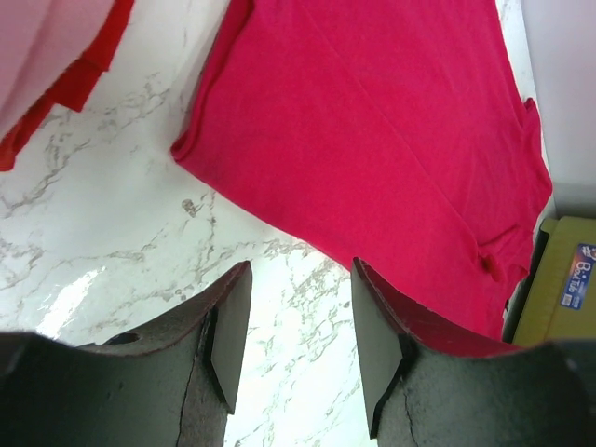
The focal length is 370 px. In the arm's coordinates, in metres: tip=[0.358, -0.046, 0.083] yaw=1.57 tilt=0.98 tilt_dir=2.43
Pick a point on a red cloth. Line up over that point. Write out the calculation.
Red cloth: at (369, 126)
Going straight down, the gripper lands at: (209, 241)
Error right in the picture: about 0.134 m
Error up in the picture: about 0.066 m
Picture right, in the arm's axes = (cos(yaw), sin(yaw)) = (cos(1.57), sin(1.57)) = (0.001, 1.000)
Picture up, in the arm's axes = (-sin(yaw), cos(yaw)) = (-1.000, 0.001)
Move = error right * picture right + error up * picture up = 0.134 * (0.001, 1.000) + 0.066 * (-1.000, 0.001) = (-0.066, 0.134) m
Target = tip + move = (0.358, -0.046) + (-0.066, 0.134) = (0.292, 0.088) m
Length of the move = sqrt((-0.066)^2 + 0.134^2) = 0.149 m
Lined up before the move (within 0.02 m)? 0.149 >= 0.02, so no
